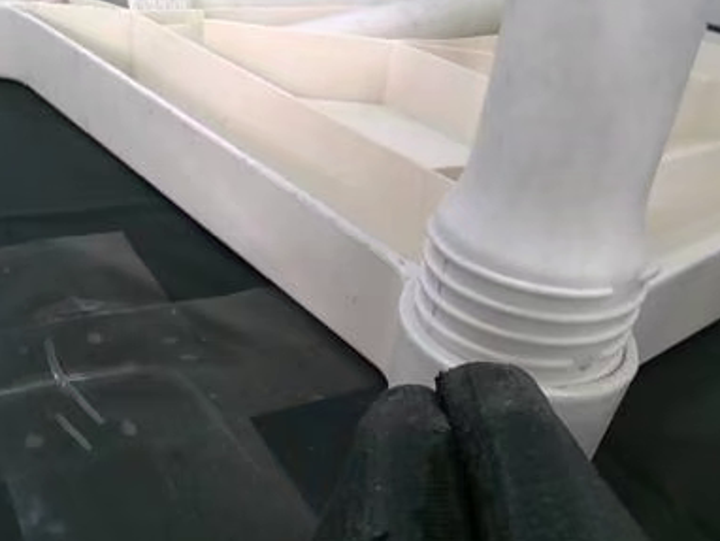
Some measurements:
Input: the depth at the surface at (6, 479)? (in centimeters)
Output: 15.3
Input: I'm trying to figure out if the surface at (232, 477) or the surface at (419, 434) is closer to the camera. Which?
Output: surface at (419, 434)
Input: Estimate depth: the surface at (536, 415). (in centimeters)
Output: 7.8
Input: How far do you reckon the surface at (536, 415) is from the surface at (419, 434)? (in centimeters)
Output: 1.3
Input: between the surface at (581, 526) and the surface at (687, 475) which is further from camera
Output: surface at (687, 475)
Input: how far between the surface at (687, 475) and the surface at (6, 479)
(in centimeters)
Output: 15.6
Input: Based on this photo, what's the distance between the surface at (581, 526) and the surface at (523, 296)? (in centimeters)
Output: 7.3
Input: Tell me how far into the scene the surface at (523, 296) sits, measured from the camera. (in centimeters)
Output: 13.2
